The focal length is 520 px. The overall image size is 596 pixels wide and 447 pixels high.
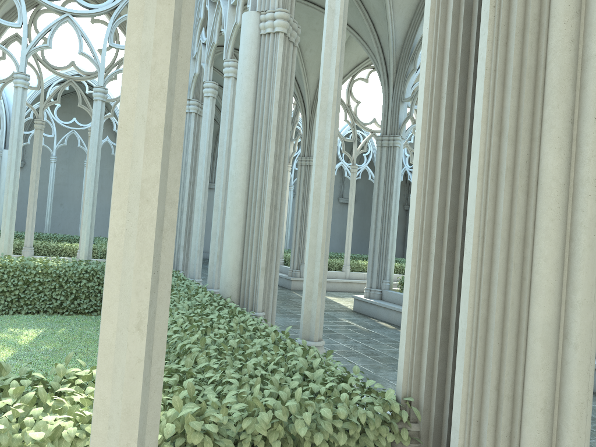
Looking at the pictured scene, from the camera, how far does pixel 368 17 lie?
11602 mm

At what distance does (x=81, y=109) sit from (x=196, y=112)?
707 inches

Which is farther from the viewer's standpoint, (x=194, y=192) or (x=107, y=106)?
(x=107, y=106)

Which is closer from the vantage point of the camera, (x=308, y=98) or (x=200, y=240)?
(x=200, y=240)

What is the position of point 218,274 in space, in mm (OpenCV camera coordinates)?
(-1124, 721, 7305)

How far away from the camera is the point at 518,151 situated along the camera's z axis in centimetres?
210

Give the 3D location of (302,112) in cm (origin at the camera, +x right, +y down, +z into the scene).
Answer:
(14, -345, 1606)

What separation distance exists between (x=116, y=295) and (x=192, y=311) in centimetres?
328

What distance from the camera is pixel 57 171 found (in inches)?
977

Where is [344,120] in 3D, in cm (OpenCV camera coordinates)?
(152, -334, 1671)

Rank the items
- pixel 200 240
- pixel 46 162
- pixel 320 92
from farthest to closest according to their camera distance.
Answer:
pixel 46 162 > pixel 200 240 > pixel 320 92

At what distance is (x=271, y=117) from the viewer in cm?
556

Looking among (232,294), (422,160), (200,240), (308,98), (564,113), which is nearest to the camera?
(564,113)

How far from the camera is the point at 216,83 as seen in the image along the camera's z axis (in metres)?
8.55

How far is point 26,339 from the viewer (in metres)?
6.48

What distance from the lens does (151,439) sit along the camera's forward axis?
5.33 ft

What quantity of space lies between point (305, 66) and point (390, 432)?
46.1 ft

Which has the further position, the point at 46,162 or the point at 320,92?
the point at 46,162

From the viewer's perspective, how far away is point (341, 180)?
1213 inches

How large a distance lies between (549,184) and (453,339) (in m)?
0.85

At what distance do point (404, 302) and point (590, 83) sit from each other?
1.24 m

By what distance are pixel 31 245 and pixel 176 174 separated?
1317cm

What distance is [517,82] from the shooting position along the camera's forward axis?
212 centimetres
